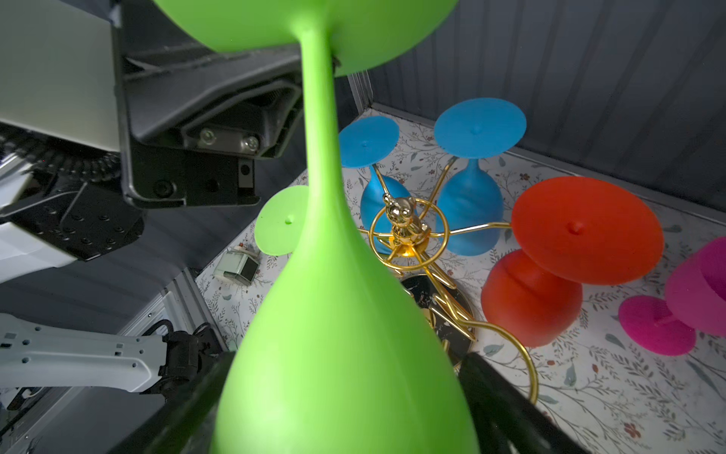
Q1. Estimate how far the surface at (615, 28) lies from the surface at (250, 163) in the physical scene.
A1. 20.9 in

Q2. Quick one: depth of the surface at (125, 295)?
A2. 25.3 in

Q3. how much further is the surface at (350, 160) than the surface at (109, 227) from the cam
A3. 2.8 in

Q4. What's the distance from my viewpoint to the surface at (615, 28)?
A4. 14.1 in

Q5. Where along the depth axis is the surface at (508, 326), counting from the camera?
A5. 10.0 in

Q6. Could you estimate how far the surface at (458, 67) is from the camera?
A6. 22.4 in

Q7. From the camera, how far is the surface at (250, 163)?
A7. 5.9 in

